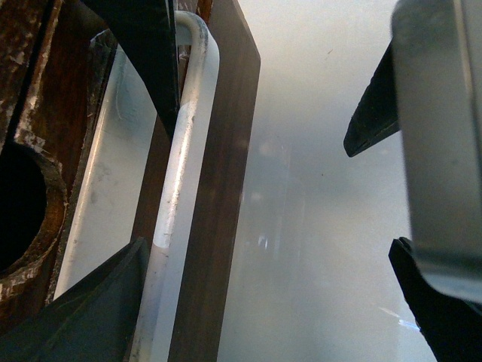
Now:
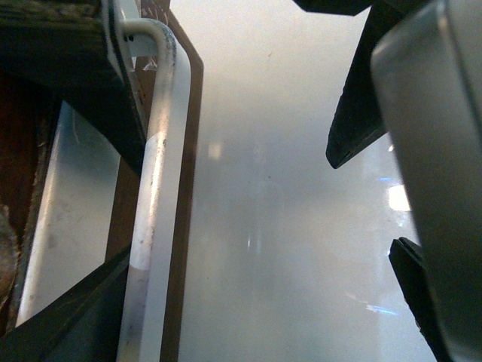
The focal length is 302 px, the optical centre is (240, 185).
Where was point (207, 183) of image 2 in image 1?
[257, 178]
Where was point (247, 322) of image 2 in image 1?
[289, 319]
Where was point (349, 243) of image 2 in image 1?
hidden
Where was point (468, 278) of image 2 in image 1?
on the gripper
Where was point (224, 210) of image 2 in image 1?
[273, 206]
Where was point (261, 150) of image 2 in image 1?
[315, 148]
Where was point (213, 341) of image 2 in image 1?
[253, 334]
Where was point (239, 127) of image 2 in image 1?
[293, 124]
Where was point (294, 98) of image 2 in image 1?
[353, 97]
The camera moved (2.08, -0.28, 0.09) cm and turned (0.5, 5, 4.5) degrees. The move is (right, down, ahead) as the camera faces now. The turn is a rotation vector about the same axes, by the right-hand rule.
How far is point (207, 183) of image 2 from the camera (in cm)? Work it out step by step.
In image 1: (257, 178)
Lens distortion: small
Corrected for the turn = (257, 178) rotated by (-0.5, -5, -4.5) degrees = (230, 180)
Shift in x = 230 - 207 = 23 px
Pixels from centre = 230 - 240 = -10 px
Depth = (focal length * move right - pixels from centre * move ahead) / shift = (302 * 2.08 - (-10) * 0.09) / 23 = (628.16 - (-0.9)) / 23 = 629.06 / 23 = 27.4 cm
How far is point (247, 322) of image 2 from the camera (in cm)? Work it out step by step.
In image 1: (289, 319)
Lens distortion: small
Corrected for the turn = (289, 319) rotated by (-0.5, -5, -4.5) degrees = (273, 317)
Shift in x = 273 - 247 = 26 px
Pixels from centre = 273 - 240 = 33 px
Depth = (focal length * move right - pixels from centre * move ahead) / shift = (302 * 2.08 - 33 * 0.09) / 26 = (628.16 - 2.97) / 26 = 625.19 / 26 = 24.0 cm
